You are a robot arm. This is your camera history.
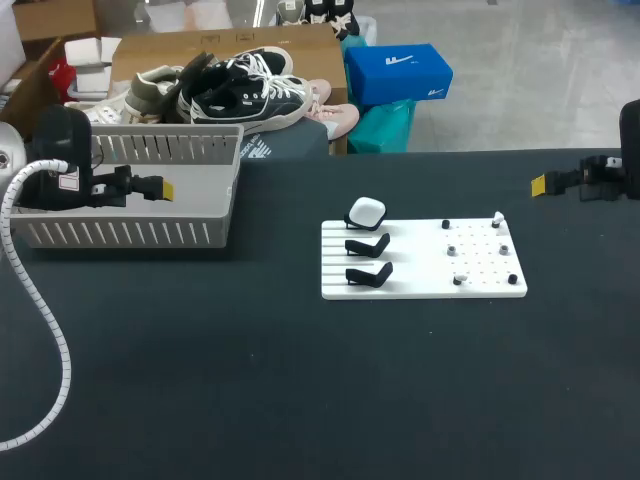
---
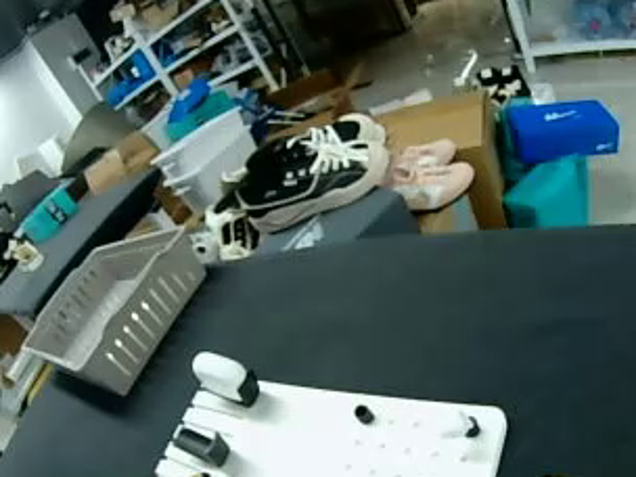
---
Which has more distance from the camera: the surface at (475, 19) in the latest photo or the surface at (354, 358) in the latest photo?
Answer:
the surface at (475, 19) in the latest photo
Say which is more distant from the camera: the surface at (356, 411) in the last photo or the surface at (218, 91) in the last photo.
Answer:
the surface at (218, 91) in the last photo
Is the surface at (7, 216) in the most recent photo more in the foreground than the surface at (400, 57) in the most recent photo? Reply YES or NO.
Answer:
YES
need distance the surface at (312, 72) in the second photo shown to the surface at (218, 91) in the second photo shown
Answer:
approx. 1.27 meters
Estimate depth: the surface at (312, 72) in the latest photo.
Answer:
approx. 3.83 meters
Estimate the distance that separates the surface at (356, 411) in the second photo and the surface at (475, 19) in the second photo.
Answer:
approx. 4.83 meters
